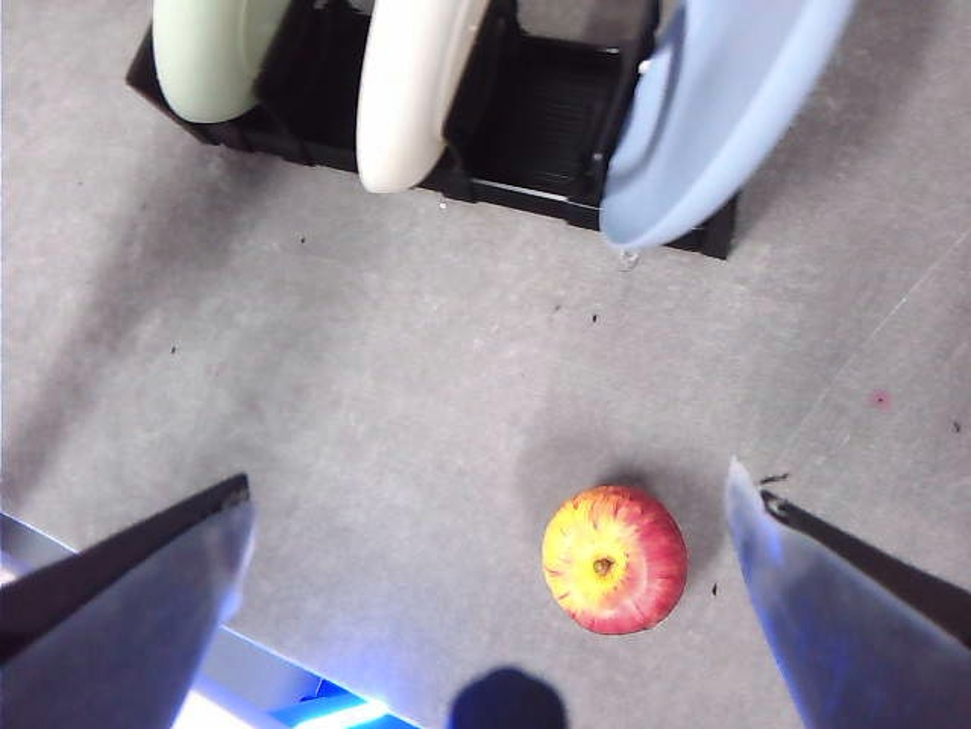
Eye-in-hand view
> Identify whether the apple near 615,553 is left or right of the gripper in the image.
right
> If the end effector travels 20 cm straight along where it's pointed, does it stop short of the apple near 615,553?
No
